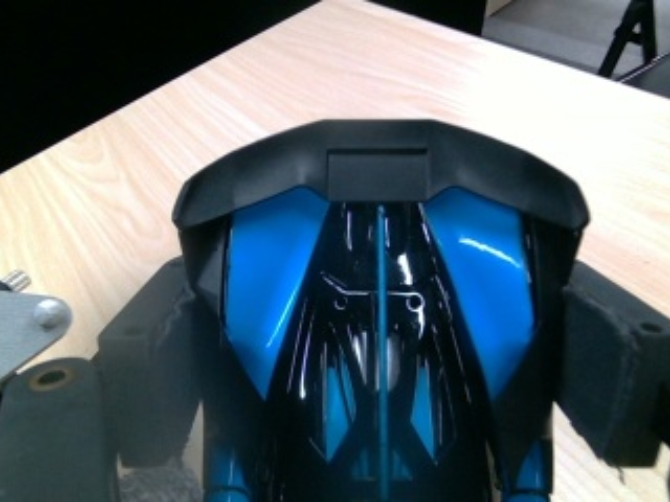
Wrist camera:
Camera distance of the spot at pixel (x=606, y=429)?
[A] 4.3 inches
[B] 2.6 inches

B

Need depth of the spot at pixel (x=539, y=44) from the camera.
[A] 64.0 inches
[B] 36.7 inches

A

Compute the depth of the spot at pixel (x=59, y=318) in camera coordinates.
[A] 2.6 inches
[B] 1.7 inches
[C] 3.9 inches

C

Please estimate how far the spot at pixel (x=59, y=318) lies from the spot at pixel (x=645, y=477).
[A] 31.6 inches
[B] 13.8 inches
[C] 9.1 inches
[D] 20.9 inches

C

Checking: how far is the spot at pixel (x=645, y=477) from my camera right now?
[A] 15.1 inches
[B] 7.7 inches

B

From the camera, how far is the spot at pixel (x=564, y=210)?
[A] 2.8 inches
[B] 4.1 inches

A

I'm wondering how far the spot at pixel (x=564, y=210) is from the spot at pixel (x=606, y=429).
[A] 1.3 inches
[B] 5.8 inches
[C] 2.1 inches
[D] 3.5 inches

A

